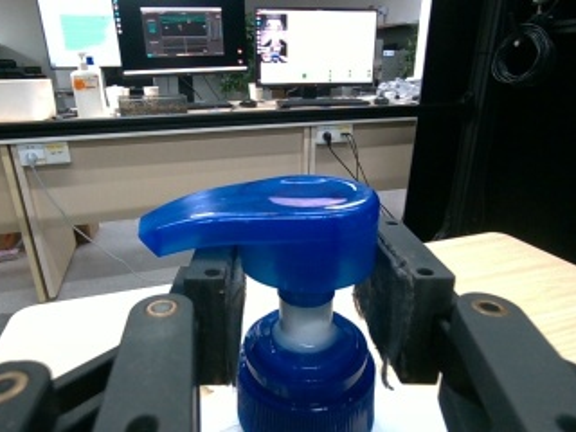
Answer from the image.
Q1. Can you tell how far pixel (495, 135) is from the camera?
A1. I'd estimate 1.42 m.

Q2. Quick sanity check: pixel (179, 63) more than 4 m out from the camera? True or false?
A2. false

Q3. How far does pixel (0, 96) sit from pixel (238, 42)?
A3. Around 1.03 m, point to point.

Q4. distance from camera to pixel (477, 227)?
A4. Estimated at 1.55 m.

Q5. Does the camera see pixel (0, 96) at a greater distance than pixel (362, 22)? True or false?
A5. false

